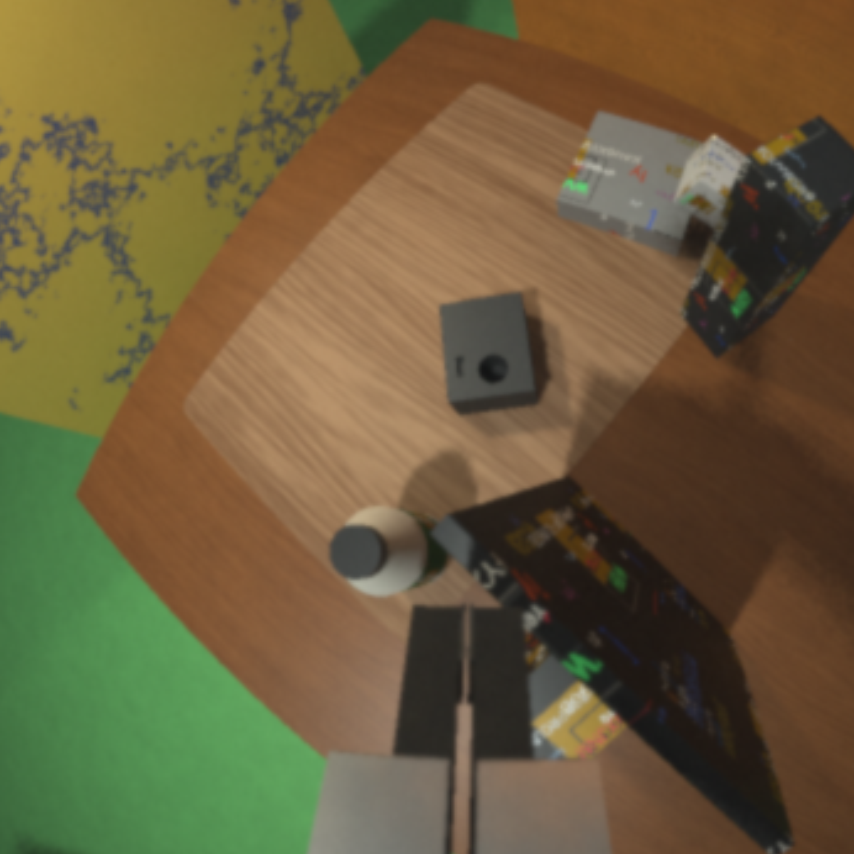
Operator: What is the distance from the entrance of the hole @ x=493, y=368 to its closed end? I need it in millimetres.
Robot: 25
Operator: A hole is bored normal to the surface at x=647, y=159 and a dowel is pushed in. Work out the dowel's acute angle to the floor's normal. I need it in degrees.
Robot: 0
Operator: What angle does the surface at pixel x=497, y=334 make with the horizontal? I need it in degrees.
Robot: 0
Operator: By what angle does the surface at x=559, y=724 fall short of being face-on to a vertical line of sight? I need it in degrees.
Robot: 0
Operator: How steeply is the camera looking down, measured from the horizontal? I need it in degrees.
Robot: 71
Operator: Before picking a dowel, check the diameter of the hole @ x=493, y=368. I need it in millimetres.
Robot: 21
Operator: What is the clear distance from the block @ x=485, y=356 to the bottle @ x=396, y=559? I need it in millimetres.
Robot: 79
